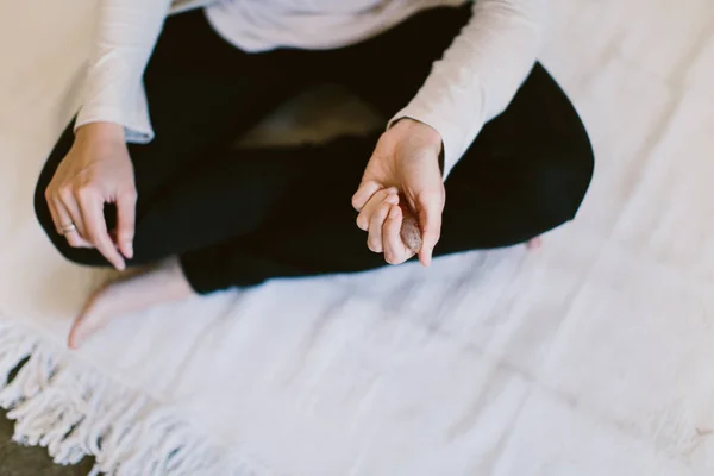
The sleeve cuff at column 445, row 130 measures 8.3 cm across.
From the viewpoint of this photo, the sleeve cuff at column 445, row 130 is 111.3 cm away.
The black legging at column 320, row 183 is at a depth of 125.9 cm.
